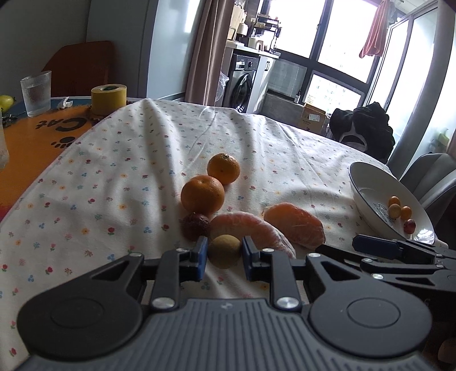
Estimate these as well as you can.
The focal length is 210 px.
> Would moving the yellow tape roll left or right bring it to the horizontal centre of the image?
right
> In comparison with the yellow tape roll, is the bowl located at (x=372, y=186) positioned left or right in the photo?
right
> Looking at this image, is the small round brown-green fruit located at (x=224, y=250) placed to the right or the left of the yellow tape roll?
right
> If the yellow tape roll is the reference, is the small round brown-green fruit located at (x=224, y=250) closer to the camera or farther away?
closer
